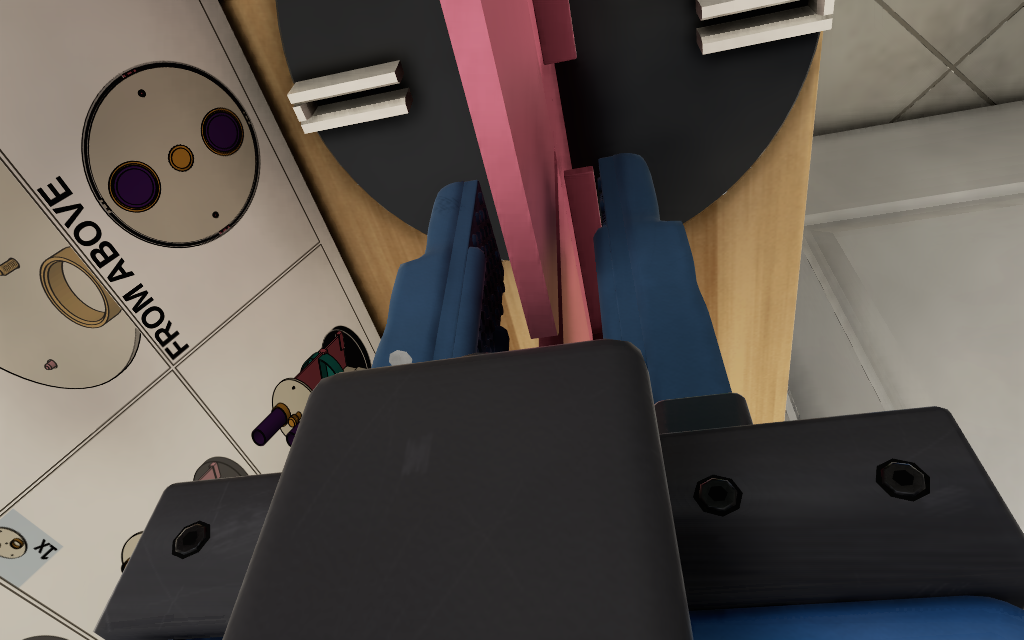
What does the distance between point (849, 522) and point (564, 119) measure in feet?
0.727

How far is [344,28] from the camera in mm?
238

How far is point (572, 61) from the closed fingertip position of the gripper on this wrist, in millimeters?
115

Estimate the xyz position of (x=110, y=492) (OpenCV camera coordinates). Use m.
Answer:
(-0.156, 0.067, 0.251)

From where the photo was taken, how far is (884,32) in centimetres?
102.1

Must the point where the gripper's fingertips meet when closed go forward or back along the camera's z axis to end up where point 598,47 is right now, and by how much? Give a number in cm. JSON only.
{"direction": "forward", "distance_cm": 8.4}

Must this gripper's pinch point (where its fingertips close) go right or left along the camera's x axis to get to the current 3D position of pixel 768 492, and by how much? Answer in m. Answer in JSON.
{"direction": "right", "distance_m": 0.018}

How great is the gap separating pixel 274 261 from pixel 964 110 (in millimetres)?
1226

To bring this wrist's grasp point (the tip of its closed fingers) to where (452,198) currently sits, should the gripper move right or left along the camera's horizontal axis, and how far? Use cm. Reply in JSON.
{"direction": "left", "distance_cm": 2.2}

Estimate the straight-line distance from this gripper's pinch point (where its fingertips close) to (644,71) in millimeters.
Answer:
121

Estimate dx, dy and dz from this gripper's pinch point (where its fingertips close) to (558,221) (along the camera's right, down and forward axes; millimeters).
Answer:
(3, 0, 5)

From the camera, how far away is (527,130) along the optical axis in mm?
115

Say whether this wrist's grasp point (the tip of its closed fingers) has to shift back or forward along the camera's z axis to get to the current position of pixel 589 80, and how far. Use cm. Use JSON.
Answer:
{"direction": "forward", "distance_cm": 9.2}

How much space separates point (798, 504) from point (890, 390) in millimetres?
774

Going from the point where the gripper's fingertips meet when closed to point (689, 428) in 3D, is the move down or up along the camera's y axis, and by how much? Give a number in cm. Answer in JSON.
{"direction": "down", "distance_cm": 3.9}

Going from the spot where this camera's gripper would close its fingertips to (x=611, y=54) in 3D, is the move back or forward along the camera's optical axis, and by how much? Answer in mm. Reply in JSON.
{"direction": "forward", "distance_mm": 85}

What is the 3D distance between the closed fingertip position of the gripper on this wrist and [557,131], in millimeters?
61

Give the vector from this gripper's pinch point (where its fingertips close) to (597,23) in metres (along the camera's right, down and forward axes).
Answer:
(0.022, -0.083, 0.078)

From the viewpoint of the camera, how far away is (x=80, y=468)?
9.42 inches

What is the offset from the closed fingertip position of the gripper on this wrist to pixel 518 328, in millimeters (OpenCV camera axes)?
(-5, 29, 203)
